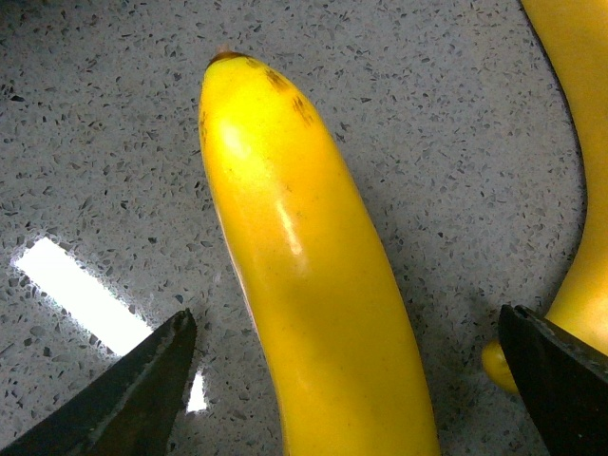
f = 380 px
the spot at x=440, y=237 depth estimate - 13 centimetres
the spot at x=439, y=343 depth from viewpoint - 12 centimetres
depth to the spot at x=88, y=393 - 7 centimetres
